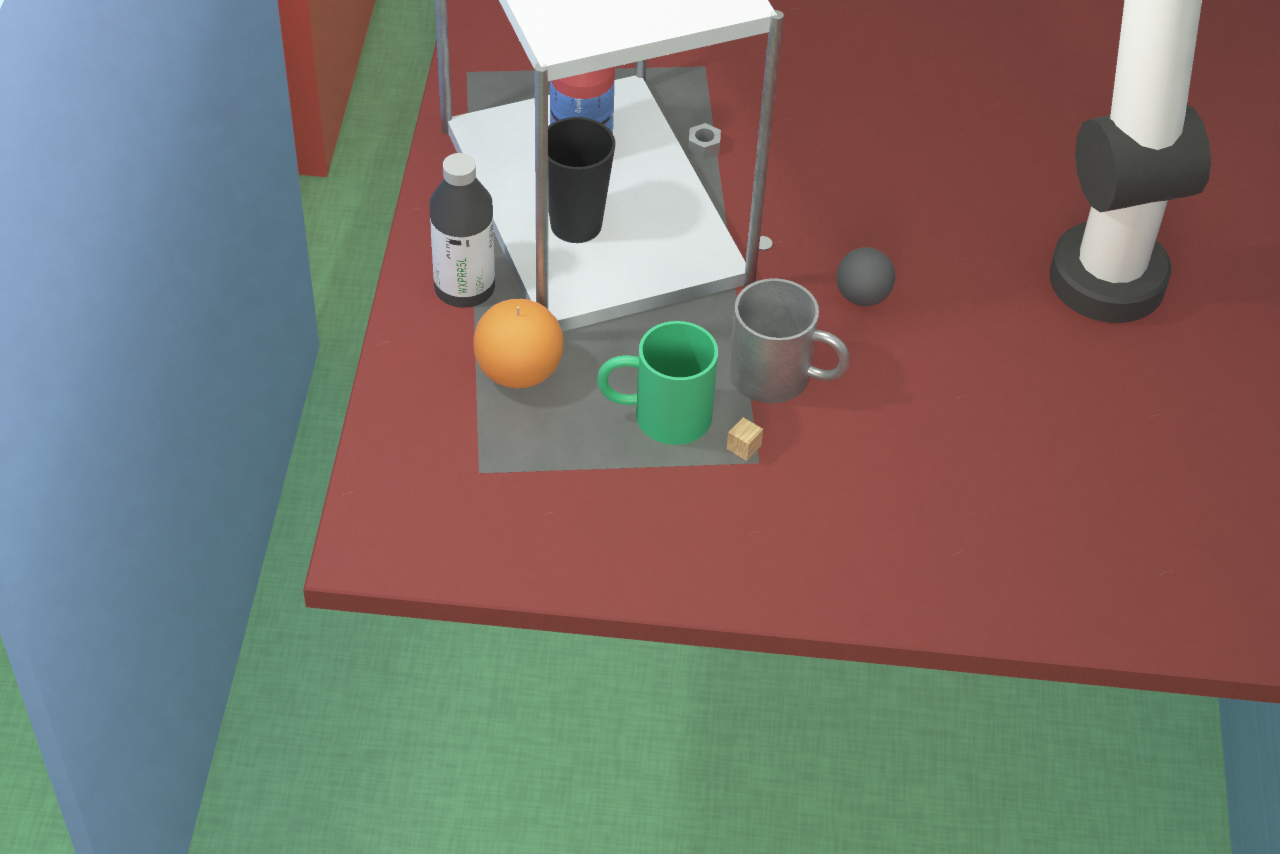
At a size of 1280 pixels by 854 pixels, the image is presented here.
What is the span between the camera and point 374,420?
1995mm

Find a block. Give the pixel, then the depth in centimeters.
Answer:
(744, 439), 196.0 centimeters

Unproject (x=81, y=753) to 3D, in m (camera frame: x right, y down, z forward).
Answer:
(-0.561, 0.328, 2.181)

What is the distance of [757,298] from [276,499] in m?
1.205

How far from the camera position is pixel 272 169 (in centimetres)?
280.3

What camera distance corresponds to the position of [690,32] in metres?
1.846

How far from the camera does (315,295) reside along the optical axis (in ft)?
10.836

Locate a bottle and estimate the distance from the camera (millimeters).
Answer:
(462,235), 2014 millimeters

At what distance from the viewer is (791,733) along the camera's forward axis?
2.831 meters

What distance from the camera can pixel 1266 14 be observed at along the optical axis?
241.1cm

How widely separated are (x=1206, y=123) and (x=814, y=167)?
42.7cm

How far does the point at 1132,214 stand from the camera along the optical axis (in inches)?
79.48

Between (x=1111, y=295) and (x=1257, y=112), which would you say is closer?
(x=1111, y=295)

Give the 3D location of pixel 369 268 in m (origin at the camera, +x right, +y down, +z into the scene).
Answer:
(-0.417, -0.244, 3.343)

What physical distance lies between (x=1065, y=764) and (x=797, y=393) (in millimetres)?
1002

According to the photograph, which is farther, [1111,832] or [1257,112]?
[1111,832]

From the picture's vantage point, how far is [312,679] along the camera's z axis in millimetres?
2861

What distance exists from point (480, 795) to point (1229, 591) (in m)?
1.164

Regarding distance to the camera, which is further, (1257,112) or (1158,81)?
(1257,112)
